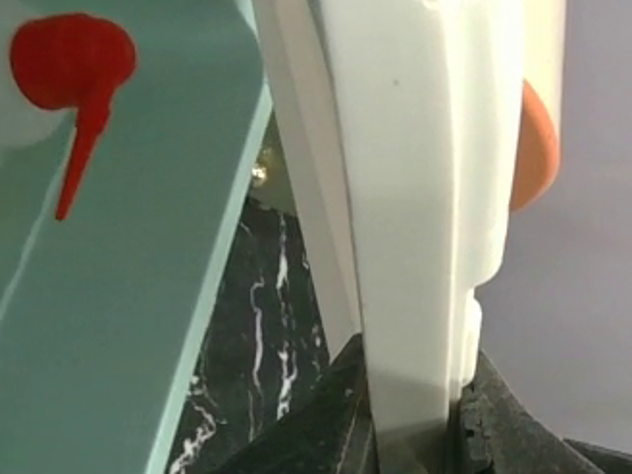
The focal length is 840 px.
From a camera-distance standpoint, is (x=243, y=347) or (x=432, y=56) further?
(x=243, y=347)

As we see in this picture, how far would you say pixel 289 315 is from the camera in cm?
70.4

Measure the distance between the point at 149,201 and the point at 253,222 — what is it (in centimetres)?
26.1

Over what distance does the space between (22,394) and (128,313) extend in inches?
2.21

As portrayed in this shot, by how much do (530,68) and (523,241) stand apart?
324 mm

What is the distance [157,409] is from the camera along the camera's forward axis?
13.40 inches

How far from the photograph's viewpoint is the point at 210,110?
41.7 cm

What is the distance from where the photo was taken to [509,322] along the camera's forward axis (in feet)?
2.439

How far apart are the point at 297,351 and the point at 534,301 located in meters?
0.216

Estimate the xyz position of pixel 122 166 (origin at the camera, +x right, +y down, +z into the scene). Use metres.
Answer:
(-0.092, -0.034, 0.424)

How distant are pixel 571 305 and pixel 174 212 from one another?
442mm

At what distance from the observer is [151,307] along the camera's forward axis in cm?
36.9

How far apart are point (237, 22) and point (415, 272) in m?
0.340

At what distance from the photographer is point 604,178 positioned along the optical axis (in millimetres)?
710

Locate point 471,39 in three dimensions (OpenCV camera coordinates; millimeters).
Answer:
(14, -17, 72)

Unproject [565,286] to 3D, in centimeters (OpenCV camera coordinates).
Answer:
(22.4, 4.4, 72.1)

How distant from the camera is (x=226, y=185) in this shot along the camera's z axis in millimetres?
390

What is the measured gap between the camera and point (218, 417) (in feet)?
2.012

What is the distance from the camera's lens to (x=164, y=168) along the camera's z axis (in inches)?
16.19
